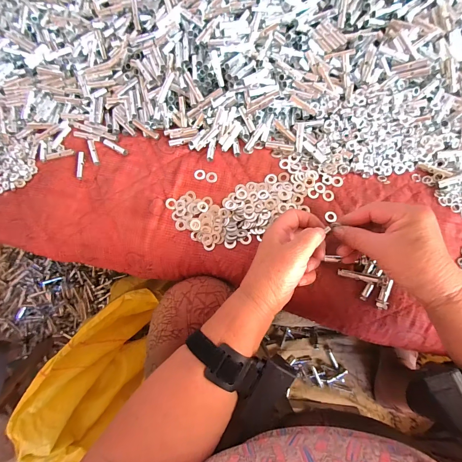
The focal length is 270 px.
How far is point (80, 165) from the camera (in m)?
0.414
